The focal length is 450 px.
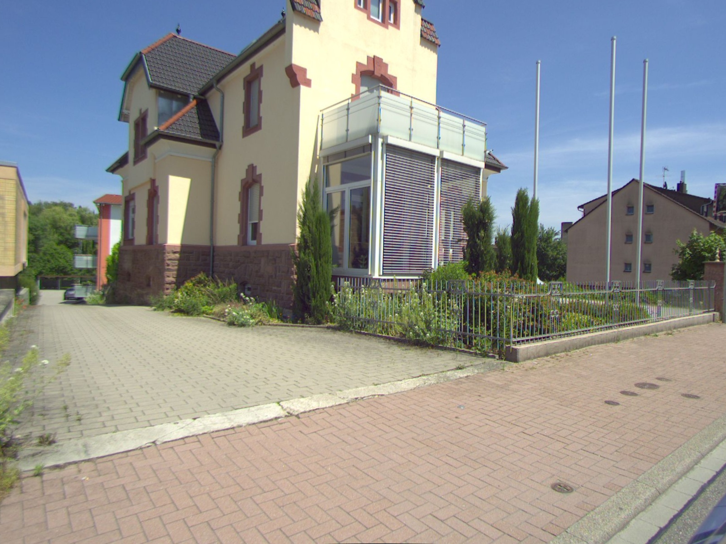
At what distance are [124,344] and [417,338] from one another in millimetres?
5159

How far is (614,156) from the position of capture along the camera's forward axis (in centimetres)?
1087

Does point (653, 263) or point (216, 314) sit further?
point (653, 263)

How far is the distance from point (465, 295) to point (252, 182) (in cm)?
960

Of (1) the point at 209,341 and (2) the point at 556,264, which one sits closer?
(1) the point at 209,341

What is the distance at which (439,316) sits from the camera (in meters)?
8.20

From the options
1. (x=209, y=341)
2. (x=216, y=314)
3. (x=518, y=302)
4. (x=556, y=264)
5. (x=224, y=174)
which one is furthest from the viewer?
(x=556, y=264)

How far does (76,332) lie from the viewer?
9.81 meters

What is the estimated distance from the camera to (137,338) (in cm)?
897

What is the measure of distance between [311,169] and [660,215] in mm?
41397

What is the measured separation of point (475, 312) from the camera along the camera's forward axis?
8.91m

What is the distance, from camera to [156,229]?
17.8m

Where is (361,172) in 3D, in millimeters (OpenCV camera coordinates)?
(-39, -2997, 14094)

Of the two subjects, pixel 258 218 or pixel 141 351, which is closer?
pixel 141 351

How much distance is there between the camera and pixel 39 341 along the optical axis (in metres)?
8.51

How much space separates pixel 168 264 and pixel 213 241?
1.85 metres

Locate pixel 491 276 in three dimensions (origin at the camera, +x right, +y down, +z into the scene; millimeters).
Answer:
(2610, 85, 9062)

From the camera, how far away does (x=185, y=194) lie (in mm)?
17111

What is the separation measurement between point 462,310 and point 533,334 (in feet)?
4.35

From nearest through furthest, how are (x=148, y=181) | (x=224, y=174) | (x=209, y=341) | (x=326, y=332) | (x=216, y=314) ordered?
(x=209, y=341)
(x=326, y=332)
(x=216, y=314)
(x=224, y=174)
(x=148, y=181)

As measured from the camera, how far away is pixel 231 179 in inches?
651

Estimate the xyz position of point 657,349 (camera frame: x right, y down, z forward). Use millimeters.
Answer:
(5274, 1342, 7871)

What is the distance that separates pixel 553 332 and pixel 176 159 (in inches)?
572
